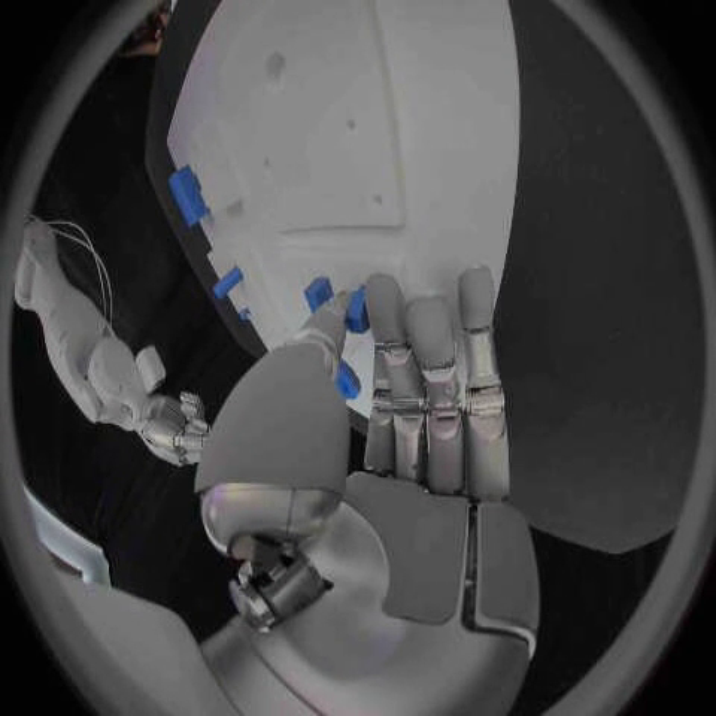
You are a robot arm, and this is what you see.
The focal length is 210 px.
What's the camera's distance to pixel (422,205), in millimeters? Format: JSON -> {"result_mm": 83}
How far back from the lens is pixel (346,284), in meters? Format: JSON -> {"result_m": 0.13}
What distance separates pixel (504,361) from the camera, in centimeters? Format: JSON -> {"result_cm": 11}
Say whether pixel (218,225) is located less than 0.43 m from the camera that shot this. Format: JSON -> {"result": true}
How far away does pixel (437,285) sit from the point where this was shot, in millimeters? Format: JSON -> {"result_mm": 105}
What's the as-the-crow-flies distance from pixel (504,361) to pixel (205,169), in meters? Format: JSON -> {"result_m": 0.29}
